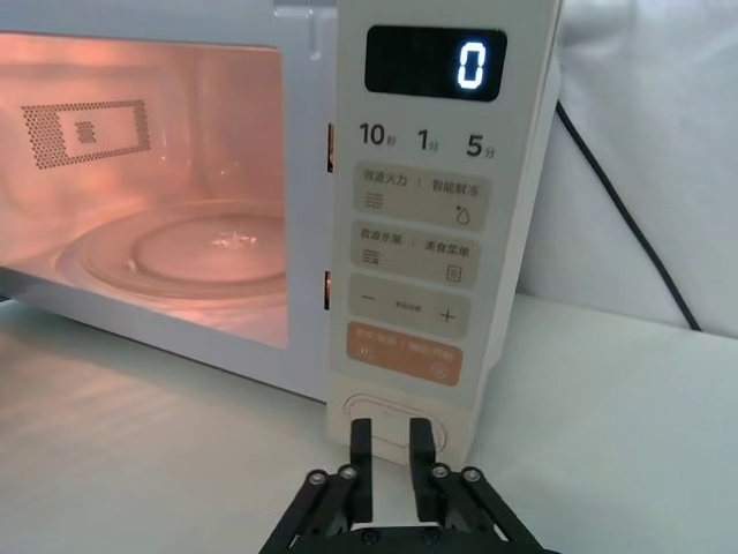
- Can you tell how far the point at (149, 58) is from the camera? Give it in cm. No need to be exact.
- Somewhere near 48 cm.
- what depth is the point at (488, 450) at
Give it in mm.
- Estimated at 291 mm.
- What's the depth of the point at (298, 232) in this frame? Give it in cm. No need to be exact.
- Maybe 22 cm.
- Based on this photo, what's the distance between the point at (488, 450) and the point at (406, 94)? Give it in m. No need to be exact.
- That's roughly 0.22 m.
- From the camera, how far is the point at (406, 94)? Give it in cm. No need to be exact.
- About 18 cm.
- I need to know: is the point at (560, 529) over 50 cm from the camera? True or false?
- False.
